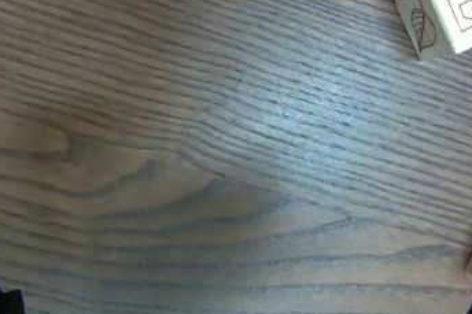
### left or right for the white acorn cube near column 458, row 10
Right.

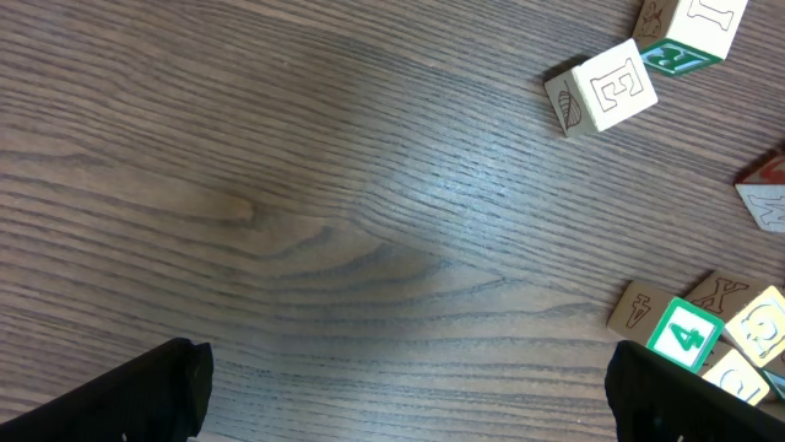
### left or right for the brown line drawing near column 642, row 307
Right.

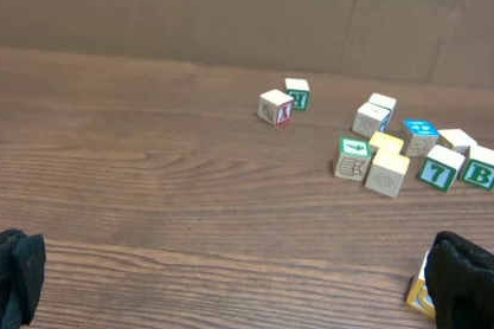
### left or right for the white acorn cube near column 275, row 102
Right.

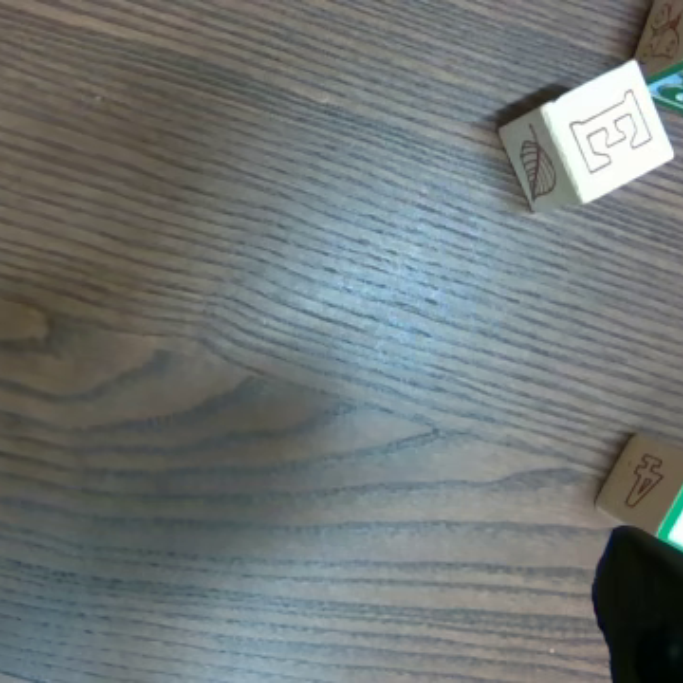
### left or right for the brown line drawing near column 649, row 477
Right.

